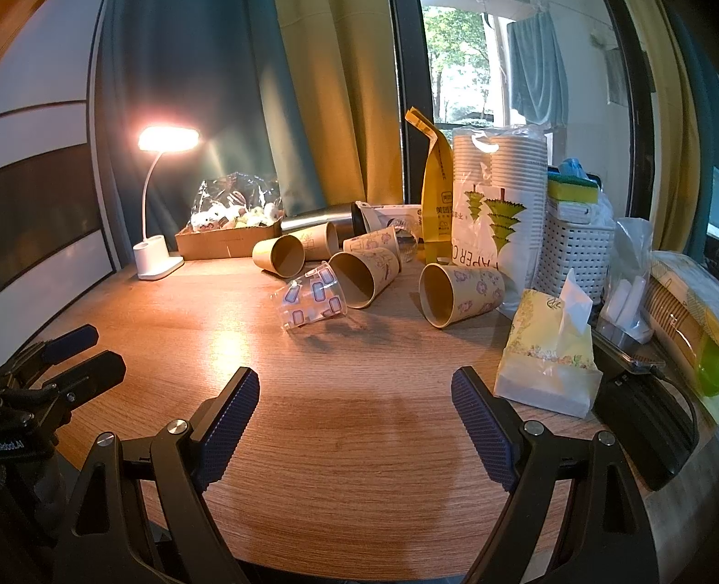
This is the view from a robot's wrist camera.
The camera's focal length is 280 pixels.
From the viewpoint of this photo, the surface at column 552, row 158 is 170.3 centimeters away.
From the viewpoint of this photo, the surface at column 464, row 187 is 33.7 centimeters away.
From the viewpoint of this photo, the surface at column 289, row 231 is 55.0 centimeters away.
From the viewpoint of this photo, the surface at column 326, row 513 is 14.0 centimeters away.
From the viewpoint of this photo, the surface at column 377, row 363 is 27.0 centimeters away.
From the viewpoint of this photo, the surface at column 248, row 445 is 18.7 centimeters away.
